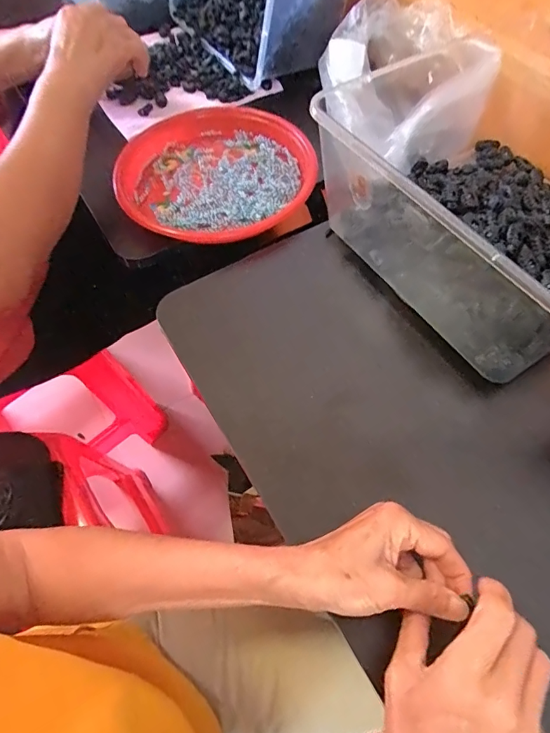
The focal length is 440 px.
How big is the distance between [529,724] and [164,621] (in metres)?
0.340

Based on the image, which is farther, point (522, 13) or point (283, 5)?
point (283, 5)

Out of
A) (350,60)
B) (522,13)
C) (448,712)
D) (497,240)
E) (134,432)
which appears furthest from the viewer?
(134,432)

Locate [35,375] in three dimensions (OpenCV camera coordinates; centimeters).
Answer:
(-39.0, 1.5, 72.4)

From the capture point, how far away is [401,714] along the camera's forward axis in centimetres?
24.7

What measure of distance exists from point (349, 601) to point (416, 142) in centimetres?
48.3

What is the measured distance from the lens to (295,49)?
2.133ft

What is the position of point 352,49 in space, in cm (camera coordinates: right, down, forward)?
(10.1, -41.4, 58.2)

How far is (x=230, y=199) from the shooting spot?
536 mm

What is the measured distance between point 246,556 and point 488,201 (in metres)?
0.398

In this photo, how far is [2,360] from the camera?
634mm

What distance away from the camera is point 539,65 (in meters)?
0.496

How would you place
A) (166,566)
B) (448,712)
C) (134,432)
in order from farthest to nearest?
(134,432), (166,566), (448,712)

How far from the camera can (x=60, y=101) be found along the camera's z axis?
486mm

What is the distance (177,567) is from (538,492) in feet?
1.167

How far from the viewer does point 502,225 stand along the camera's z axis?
408 mm

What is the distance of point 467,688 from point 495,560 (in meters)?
0.260

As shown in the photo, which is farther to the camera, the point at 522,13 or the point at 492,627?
the point at 522,13

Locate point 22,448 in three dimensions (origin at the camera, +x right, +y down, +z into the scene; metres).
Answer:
(-0.386, 0.126, 0.681)

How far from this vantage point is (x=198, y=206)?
0.539 metres

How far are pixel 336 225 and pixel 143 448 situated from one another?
836 mm

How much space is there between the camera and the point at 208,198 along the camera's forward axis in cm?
54.2
